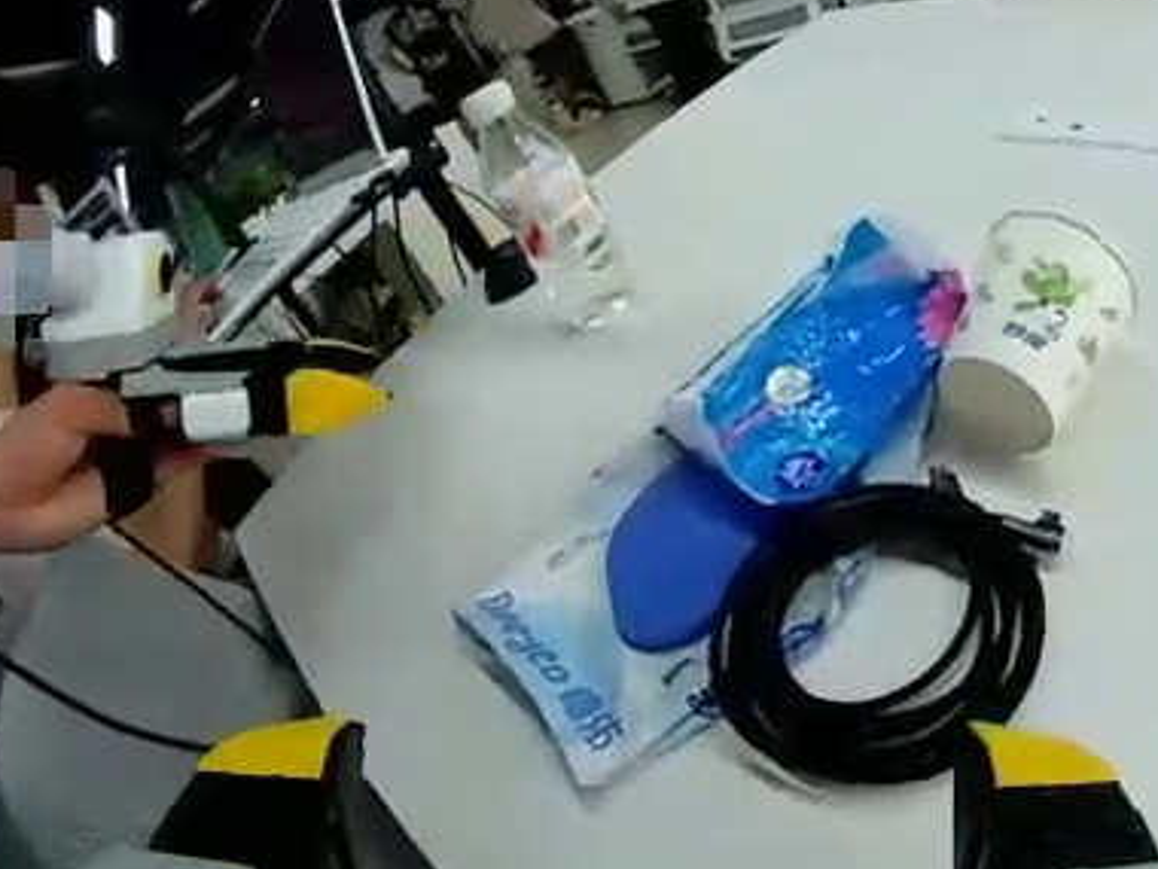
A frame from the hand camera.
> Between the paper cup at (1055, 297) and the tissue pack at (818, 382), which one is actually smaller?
paper cup
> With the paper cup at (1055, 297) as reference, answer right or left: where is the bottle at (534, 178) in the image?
left
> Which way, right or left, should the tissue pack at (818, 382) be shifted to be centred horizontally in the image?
left
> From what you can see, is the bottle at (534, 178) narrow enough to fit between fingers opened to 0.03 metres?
No.
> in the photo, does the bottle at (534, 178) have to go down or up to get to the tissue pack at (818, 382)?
down
